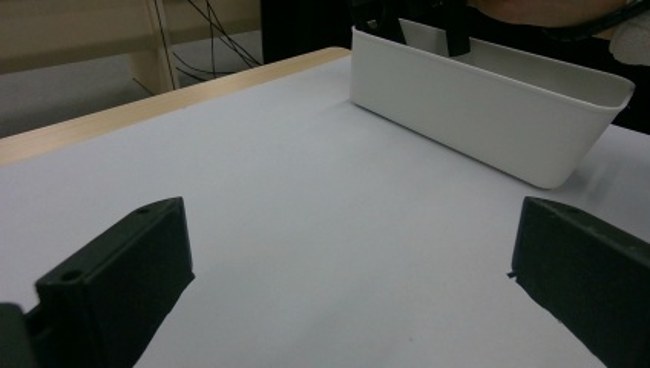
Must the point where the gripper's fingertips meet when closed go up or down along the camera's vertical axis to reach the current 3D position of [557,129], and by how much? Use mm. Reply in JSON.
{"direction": "up", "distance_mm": 56}

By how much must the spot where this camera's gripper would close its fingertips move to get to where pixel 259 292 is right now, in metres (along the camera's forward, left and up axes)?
(0.109, 0.053, -0.065)

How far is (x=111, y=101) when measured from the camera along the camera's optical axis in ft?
5.773

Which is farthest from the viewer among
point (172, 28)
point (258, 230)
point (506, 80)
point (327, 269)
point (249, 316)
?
point (172, 28)

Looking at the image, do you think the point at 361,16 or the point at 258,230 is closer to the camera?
the point at 258,230

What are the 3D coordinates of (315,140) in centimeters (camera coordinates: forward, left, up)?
(37.7, 1.1, 5.0)

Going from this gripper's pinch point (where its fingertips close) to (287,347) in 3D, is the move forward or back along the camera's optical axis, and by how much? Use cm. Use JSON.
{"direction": "forward", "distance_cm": 8.2}

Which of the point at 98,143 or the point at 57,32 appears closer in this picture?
the point at 98,143

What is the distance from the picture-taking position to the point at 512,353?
0.204 metres

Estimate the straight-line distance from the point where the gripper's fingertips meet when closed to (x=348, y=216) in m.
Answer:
0.174

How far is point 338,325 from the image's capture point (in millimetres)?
209

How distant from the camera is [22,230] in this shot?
0.243m

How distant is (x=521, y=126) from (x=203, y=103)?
362 millimetres

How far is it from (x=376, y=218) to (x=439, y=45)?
0.269 m

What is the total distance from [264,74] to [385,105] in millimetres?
240

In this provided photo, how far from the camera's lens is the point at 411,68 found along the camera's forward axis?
35.8cm

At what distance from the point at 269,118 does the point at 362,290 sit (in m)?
0.253

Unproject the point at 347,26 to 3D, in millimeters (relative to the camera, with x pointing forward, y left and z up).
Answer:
(1230, -82, 584)

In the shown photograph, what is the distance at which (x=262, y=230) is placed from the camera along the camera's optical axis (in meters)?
0.266

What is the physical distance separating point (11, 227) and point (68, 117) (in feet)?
5.693

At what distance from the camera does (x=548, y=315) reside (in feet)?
0.741

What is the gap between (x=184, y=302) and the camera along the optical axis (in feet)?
0.693

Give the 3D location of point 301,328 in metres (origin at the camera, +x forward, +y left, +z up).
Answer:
(0.205, 0.015, -0.089)

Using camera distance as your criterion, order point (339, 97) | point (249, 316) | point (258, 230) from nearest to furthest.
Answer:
point (249, 316) < point (258, 230) < point (339, 97)

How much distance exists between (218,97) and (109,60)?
7.325 ft

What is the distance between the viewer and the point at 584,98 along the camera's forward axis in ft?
1.131

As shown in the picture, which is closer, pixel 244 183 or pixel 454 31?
pixel 244 183
